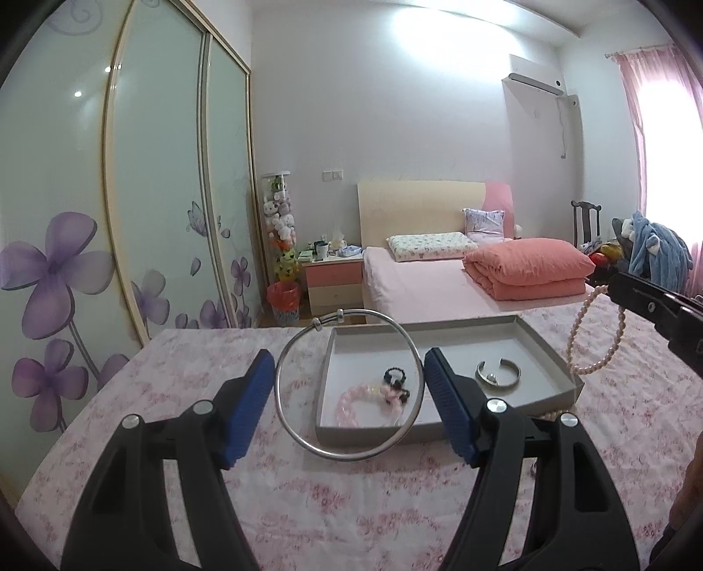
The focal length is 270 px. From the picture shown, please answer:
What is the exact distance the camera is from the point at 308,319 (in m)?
2.12

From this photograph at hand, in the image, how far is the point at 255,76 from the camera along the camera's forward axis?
180.6 cm

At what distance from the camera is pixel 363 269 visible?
6.752 ft

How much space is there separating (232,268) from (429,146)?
6.248ft

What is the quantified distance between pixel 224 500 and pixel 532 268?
4.718 ft

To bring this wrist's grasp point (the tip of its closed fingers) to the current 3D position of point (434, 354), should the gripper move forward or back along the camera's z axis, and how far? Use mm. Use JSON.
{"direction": "back", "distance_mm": 19}

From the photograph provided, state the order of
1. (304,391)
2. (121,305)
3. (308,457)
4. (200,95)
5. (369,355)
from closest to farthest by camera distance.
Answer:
(308,457), (304,391), (369,355), (121,305), (200,95)

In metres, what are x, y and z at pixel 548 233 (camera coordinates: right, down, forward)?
(2.175, -0.578, 2.335)

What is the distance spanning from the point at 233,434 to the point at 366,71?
8.697ft

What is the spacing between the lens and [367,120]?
2.01 meters

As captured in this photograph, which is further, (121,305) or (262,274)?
(262,274)

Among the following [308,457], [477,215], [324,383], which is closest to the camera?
[308,457]

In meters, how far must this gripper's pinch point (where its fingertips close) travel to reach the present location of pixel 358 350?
0.30

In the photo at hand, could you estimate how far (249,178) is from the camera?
6.711 ft

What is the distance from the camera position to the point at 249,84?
182.4 centimetres

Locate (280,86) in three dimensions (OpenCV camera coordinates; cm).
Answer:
(-62.6, -178.6, 186.7)

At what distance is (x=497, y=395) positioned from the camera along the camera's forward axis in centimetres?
28.8

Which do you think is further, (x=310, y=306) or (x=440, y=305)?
(x=310, y=306)

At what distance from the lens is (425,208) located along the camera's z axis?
7.234ft

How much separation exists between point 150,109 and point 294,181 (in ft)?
4.89

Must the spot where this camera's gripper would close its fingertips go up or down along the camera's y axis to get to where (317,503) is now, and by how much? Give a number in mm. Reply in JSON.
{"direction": "down", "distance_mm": 160}

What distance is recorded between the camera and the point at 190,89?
101.0cm

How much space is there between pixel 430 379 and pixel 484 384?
0.845 ft

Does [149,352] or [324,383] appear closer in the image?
[324,383]

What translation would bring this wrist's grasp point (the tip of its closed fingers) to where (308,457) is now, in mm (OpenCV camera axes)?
(-43, 141, 106)

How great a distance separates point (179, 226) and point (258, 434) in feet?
3.97

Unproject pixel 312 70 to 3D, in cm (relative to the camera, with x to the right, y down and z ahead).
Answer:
(-34.4, -193.8, 182.3)
